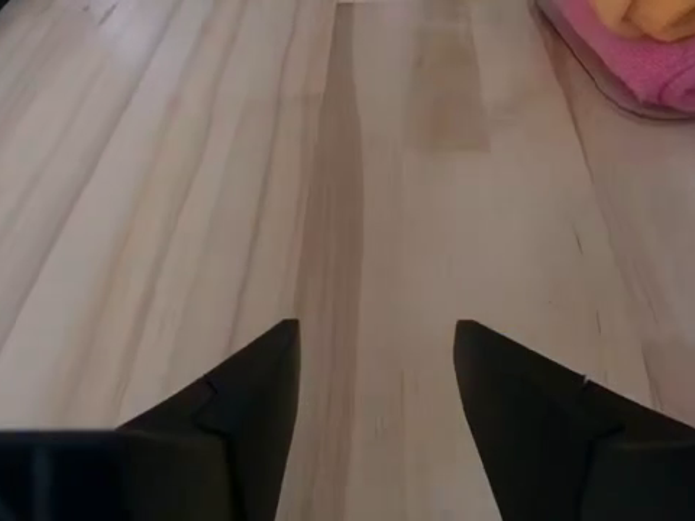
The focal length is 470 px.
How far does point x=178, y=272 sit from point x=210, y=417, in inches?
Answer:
Around 6.1 in
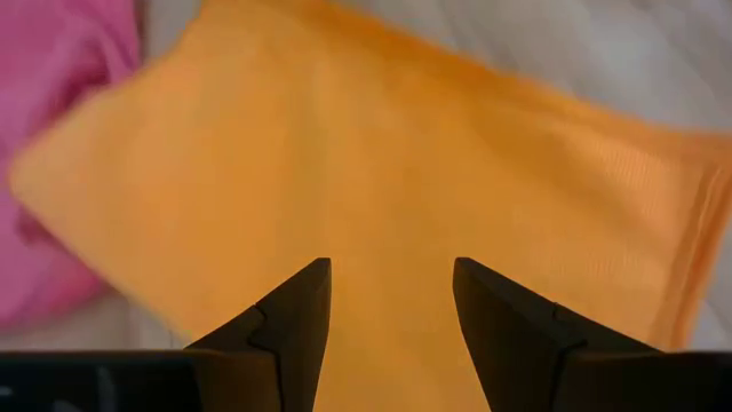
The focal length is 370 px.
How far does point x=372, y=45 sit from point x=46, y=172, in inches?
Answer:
Around 7.7 in
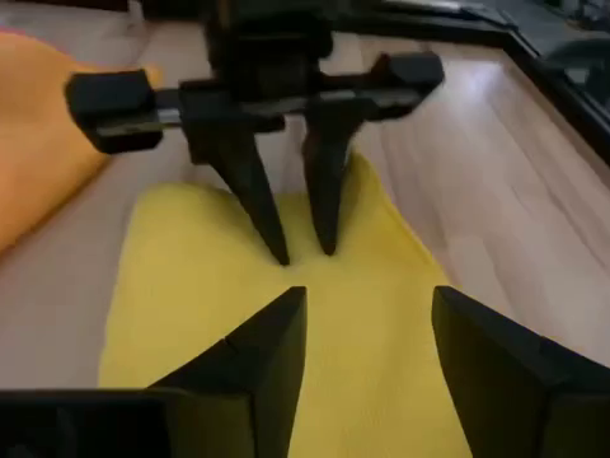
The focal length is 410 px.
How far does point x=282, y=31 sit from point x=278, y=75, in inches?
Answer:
Around 0.8 in
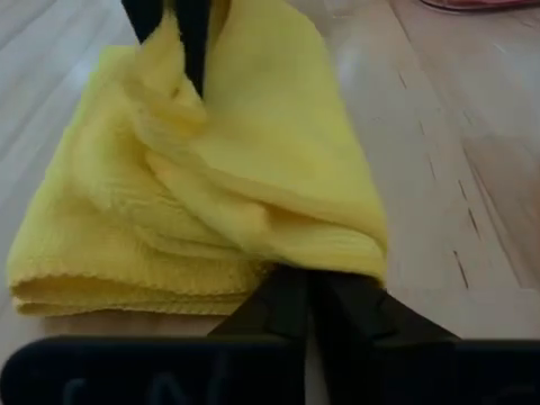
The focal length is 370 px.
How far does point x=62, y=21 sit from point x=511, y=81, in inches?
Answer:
Around 11.1 in
